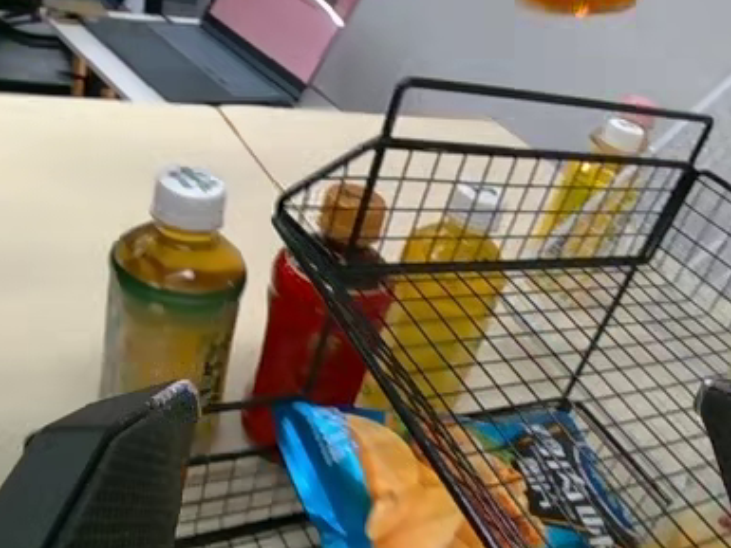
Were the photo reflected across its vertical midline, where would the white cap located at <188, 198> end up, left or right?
right
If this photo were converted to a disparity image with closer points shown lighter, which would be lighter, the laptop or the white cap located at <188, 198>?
the white cap
